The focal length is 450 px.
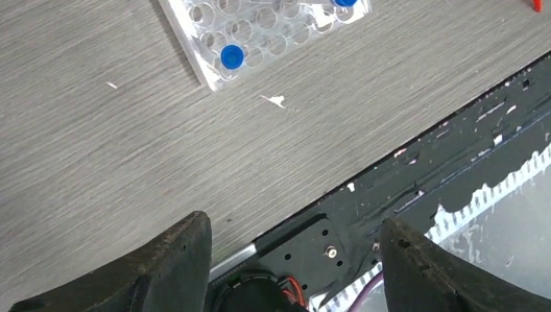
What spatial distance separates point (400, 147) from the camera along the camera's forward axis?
1.378 ft

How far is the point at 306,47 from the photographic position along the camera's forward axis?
1.169 feet

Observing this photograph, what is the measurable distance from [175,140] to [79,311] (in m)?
0.278

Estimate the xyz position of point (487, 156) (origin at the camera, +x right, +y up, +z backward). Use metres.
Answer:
(0.223, 0.000, -0.460)

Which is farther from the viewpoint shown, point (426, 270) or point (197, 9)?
point (197, 9)

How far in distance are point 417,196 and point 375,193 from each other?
52 millimetres

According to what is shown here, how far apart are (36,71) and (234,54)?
127mm

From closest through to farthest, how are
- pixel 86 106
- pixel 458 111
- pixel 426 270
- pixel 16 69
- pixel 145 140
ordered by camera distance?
1. pixel 426 270
2. pixel 16 69
3. pixel 86 106
4. pixel 145 140
5. pixel 458 111

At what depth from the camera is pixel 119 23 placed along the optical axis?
30.3 centimetres

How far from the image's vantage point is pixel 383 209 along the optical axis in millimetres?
431

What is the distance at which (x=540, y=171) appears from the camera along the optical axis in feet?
1.637

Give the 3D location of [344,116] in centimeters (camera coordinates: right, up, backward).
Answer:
(6.0, 3.4, -38.7)

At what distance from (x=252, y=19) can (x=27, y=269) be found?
239 mm

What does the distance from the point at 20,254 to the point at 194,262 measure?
10.13 inches

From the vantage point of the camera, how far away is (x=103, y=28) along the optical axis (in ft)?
0.988

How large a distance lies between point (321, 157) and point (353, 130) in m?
0.036

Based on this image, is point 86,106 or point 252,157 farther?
point 252,157

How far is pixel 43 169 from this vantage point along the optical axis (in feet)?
1.029

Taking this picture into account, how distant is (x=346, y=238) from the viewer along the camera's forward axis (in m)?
0.424

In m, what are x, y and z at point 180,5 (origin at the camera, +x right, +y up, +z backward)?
(-0.061, 0.097, -0.296)

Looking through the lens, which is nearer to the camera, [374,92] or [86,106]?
[86,106]

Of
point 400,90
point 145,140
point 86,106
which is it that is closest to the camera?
point 86,106

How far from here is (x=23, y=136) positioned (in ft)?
0.995
